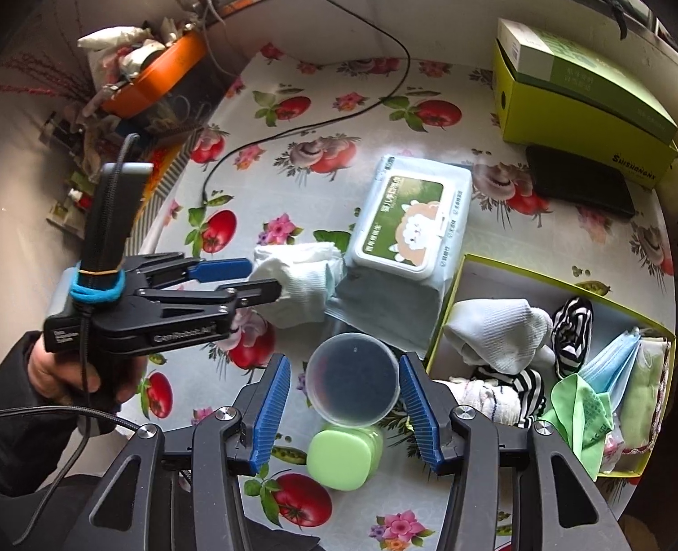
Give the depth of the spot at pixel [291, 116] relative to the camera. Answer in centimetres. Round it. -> 41
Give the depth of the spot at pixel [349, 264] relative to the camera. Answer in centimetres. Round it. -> 22
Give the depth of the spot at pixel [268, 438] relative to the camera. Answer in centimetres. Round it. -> 7
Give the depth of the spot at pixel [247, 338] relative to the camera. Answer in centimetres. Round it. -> 29
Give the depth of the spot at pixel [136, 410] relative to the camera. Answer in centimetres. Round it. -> 31
